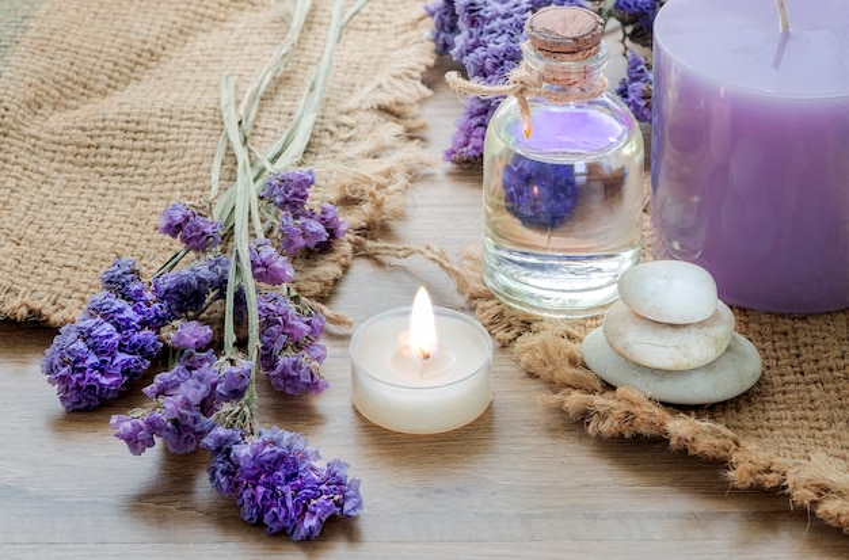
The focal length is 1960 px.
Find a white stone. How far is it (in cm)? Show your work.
Pixel: (678, 383)
Edge pixels: (585, 362), (760, 377)
Apparent size = √((760 - 585)² + (377 - 362)²) = 176 px
Physical size ≈ 4.9 cm
Distance = focal length · physical size / apparent size = 1960 · 4.9 / 176 = 54.6 cm
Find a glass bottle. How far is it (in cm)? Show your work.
Pixel: (562, 175)
Edge pixels: (556, 316), (570, 7)
Apparent size = √((570 - 556)² + (316 - 7)²) = 309 px
Physical size ≈ 9.2 cm
Distance = focal length · physical size / apparent size = 1960 · 9.2 / 309 = 58.4 cm
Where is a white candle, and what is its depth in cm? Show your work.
Pixel: (421, 370)
Edge pixels: (351, 369), (490, 372)
Apparent size = √((490 - 351)² + (372 - 369)²) = 139 px
Physical size ≈ 3.9 cm
Distance = focal length · physical size / apparent size = 1960 · 3.9 / 139 = 55.0 cm
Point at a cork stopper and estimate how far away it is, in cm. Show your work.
Pixel: (564, 31)
Edge pixels: (525, 30), (602, 33)
Apparent size = √((602 - 525)² + (33 - 30)²) = 77 px
Physical size ≈ 2.2 cm
Distance = focal length · physical size / apparent size = 1960 · 2.2 / 77 = 56.0 cm
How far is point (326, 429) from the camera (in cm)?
54.9
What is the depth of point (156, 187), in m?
0.65
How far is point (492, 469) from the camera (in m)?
0.53
